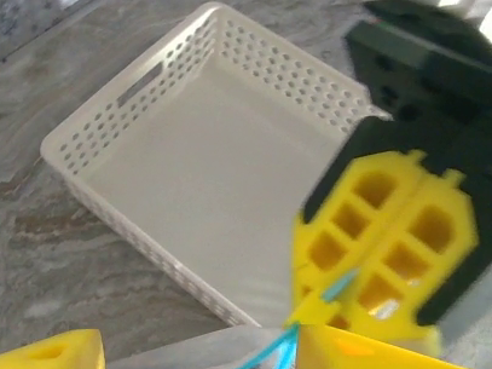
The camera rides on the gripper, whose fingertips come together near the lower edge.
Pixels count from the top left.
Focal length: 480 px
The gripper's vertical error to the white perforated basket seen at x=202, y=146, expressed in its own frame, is 12 centimeters down.
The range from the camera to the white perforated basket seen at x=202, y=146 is 51 centimeters.
